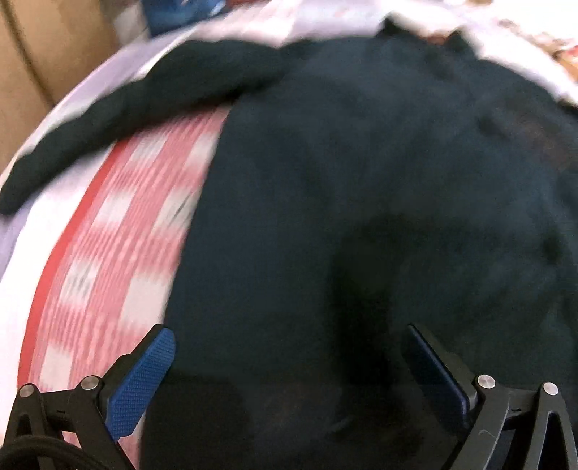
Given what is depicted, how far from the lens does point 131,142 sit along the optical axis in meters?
0.290

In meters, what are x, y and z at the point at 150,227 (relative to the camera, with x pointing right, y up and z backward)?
(-0.133, 0.012, -0.197)

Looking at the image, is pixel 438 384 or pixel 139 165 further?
pixel 139 165

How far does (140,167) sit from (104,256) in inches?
5.16

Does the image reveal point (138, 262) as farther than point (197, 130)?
No

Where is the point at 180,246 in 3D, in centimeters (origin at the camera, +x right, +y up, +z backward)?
(-9.0, -0.7, -18.2)

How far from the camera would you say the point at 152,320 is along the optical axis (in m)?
0.150

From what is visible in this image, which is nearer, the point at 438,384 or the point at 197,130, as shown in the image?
the point at 438,384

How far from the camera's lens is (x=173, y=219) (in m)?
0.199

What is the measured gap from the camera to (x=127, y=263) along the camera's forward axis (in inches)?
7.07

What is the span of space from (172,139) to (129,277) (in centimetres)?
20.2

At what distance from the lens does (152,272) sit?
17.2cm

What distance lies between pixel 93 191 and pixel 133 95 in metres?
0.164

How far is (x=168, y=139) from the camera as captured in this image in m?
0.273

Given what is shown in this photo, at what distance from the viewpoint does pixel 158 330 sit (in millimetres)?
86

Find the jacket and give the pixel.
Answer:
(379, 202)

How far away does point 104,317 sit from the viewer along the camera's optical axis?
0.501 ft

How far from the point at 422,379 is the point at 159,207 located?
0.250 metres
